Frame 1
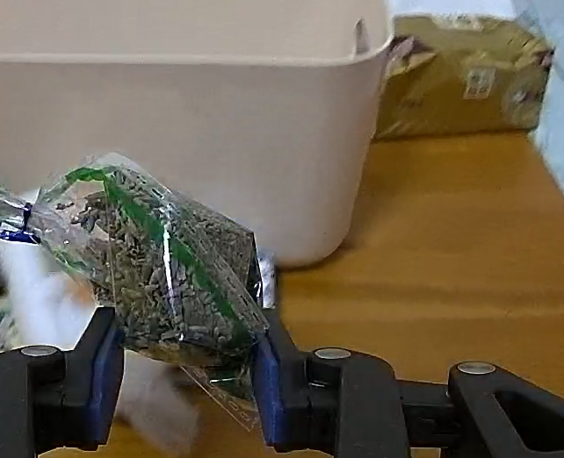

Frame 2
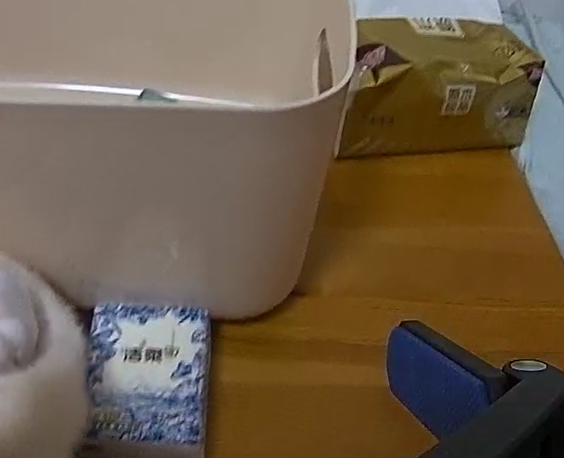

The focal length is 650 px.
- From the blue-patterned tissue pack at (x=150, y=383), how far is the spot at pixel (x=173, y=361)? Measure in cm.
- approx. 1.3 centimetres
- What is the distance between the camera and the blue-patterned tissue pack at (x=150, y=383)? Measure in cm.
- approx. 23.3 centimetres
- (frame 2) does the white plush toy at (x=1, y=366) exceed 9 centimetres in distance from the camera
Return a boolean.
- true
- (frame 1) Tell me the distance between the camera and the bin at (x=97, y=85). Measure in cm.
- approx. 24.0 centimetres
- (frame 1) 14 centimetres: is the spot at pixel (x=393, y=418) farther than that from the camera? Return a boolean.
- false
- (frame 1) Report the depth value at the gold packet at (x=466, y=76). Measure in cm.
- approx. 40.7 centimetres
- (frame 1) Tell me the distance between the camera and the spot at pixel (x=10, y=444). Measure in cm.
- approx. 6.9 centimetres
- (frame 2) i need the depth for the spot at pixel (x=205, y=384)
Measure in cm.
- approx. 24.4 centimetres
